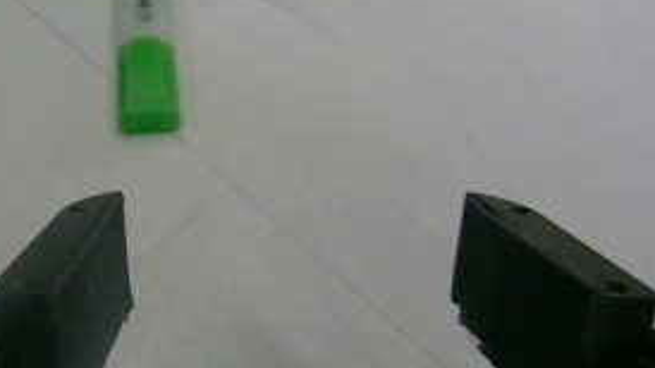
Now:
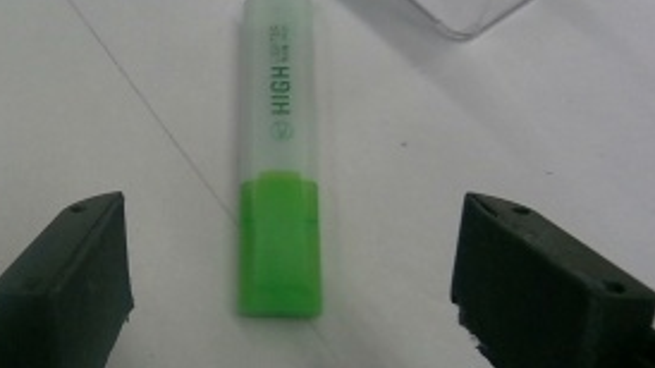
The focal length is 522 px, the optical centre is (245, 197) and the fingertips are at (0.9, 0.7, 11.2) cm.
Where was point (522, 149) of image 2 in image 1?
[324, 31]
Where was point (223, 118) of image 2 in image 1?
[104, 25]
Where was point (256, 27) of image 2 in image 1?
out of view
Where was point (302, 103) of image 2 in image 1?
[160, 3]
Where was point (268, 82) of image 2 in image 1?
out of view
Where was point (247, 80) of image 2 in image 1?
out of view
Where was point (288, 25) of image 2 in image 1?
out of view
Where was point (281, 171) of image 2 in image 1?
[145, 37]
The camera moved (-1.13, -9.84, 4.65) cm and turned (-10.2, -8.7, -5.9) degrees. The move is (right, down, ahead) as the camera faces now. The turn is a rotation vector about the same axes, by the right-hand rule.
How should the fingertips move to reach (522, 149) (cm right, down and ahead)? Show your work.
In image 1: (324, 31)
Lens distortion: small
Corrected for the turn = (324, 31) rotated by (10.2, 8.7, 5.9) degrees = (442, -73)
Shift in y = -73 - 149 = -222 px
Pixels from centre = -73 - 197 = -270 px
Depth = (focal length * move down - pixels from centre * move ahead) / shift = (522 * (-9.84) - (-270) * 4.65) / (-222) = (-5136.48 - (-1255.5)) / (-222) = -3880.98 / (-222) = 17.5 cm
Right of the camera = (x - centre x) * depth / focal length = (522 - 245) * 17.5 / 522 = 9.3 cm
Down from the camera = (y - centre y) * depth / focal length = (149 - 197) * 17.5 / 522 = -1.6 cm
Offset = (right, down, depth) - fingertips = (9.3, -1.6, 17.5) - (0.9, 0.7, 11.2) = (8.4, -2.3, 6.3) cm
Between the fingers? no
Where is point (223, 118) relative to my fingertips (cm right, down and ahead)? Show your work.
In image 1: (104, 25)
Lens distortion: small
Corrected for the turn = (104, 25) rotated by (10.2, 8.7, 5.9) degrees = (203, -90)
Shift in y = -90 - 118 = -208 px
Pixels from centre = -90 - 197 = -287 px
Depth = (focal length * move down - pixels from centre * move ahead) / shift = (522 * (-9.84) - (-287) * 4.65) / (-208) = (-5136.48 - (-1334.55)) / (-208) = -3801.93 / (-208) = 18.3 cm
Right of the camera = (x - centre x) * depth / focal length = (223 - 245) * 18.3 / 522 = -0.8 cm
Down from the camera = (y - centre y) * depth / focal length = (118 - 197) * 18.3 / 522 = -2.8 cm
Offset = (right, down, depth) - fingertips = (-0.8, -2.8, 18.3) - (0.9, 0.7, 11.2) = (-1.7, -3.5, 7.1) cm
Between the fingers? no
